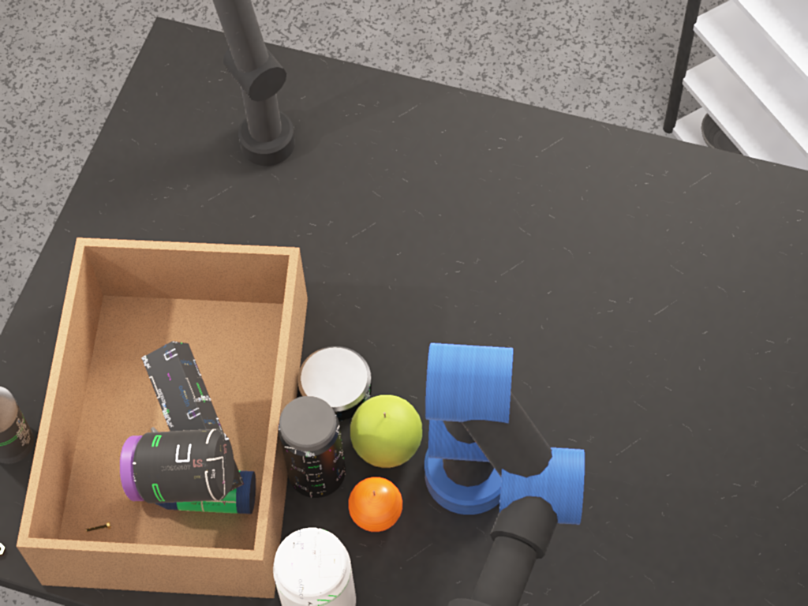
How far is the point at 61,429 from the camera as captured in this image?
5.919 feet

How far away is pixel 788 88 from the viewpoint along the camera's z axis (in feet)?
8.162

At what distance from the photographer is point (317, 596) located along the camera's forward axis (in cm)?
164.8

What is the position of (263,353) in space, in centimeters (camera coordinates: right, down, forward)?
(-16.8, 6.1, 192.4)

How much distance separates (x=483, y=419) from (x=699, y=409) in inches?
15.49

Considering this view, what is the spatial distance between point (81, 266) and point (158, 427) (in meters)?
0.207

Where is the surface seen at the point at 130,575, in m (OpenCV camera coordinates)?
(-0.296, 0.295, 1.744)

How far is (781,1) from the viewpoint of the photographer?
2393 mm

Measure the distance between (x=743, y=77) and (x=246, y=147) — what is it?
875 mm

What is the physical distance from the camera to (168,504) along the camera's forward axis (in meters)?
1.799

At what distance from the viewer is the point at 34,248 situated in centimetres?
273.0

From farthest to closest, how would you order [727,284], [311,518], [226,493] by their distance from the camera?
[727,284] → [311,518] → [226,493]

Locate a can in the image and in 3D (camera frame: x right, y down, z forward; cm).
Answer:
(336, 379), at (-7.8, 8.9, 186.9)

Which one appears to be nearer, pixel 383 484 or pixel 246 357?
pixel 383 484

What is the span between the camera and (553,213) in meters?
2.014

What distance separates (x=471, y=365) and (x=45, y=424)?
49.7cm

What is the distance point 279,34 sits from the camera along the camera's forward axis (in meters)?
2.941

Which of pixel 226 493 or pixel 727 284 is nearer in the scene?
pixel 226 493
